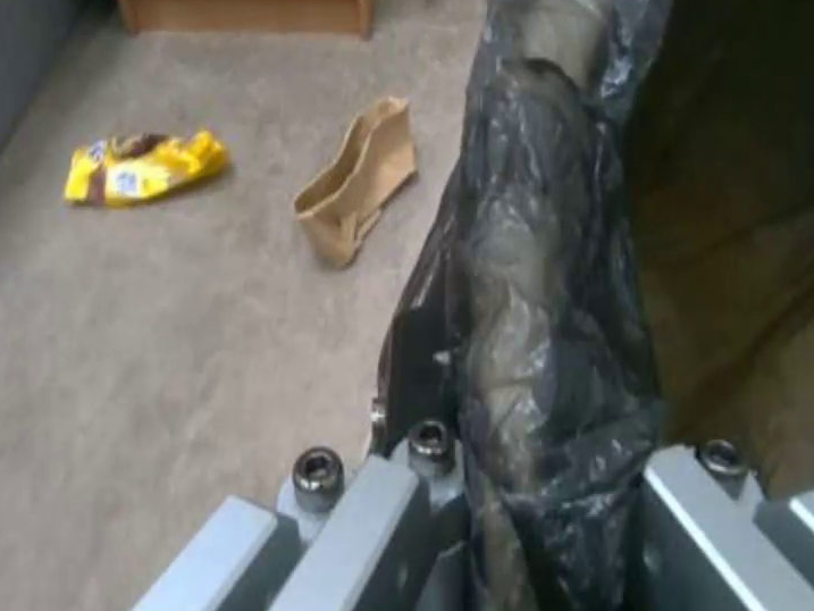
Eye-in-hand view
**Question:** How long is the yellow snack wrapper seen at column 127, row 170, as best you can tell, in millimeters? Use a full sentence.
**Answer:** The maximum extent of the yellow snack wrapper seen at column 127, row 170 is roughly 191 mm.

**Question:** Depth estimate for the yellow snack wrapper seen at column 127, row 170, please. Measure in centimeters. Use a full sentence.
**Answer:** The range from the camera to the yellow snack wrapper seen at column 127, row 170 is 65.6 cm.

